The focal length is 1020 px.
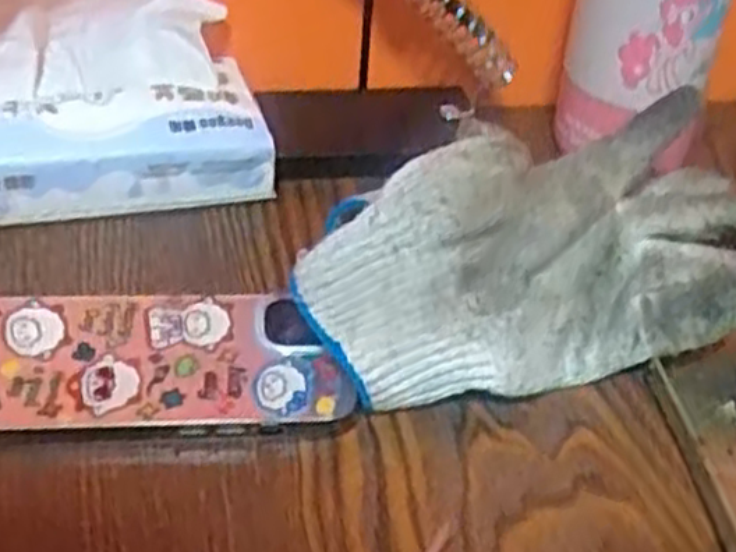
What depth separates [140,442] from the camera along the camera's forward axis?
0.35 m

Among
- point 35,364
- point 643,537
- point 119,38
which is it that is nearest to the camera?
point 643,537

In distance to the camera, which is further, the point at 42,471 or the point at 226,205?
the point at 226,205

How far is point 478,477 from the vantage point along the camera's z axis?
13.77 inches

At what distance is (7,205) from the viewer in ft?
1.42

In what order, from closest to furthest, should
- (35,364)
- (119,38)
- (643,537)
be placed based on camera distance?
(643,537)
(35,364)
(119,38)

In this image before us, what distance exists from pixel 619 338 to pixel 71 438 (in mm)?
201

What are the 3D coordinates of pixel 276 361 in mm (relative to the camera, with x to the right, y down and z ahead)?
(-33, 31, 375)

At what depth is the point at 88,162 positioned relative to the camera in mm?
433

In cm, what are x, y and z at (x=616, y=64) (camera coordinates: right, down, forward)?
(11.5, -9.7, 46.5)

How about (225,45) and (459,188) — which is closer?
(459,188)

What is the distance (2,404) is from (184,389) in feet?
0.20

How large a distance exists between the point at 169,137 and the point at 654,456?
238mm

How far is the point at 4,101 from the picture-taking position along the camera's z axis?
43.6 centimetres

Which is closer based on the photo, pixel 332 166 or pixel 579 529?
pixel 579 529

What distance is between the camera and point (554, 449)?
0.37 meters

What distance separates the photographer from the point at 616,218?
390mm

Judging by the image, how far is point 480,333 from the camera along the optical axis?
0.36 metres

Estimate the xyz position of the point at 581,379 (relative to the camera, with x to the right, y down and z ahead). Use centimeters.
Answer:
(8.2, 4.0, 38.8)

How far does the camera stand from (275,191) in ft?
1.53

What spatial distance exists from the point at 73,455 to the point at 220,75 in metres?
0.19

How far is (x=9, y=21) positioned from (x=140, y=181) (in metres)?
0.08

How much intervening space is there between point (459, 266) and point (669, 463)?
104 mm
